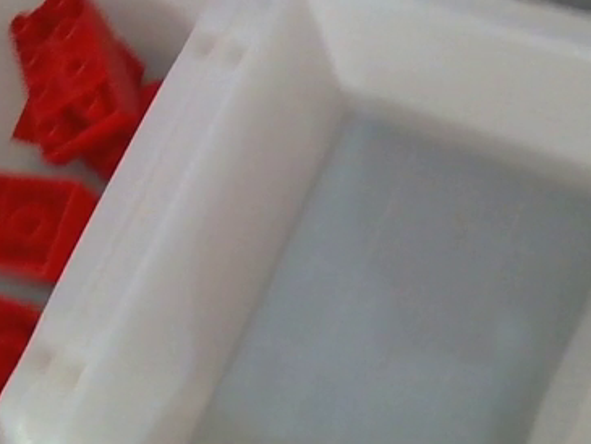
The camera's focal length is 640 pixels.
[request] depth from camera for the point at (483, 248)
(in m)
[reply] 0.208
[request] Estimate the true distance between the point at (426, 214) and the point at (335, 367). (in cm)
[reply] 6.0
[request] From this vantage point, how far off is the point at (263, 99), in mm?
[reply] 172
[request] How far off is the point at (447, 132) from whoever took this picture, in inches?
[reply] 8.3
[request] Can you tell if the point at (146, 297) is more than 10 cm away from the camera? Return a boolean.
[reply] true
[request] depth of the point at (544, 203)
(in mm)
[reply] 206
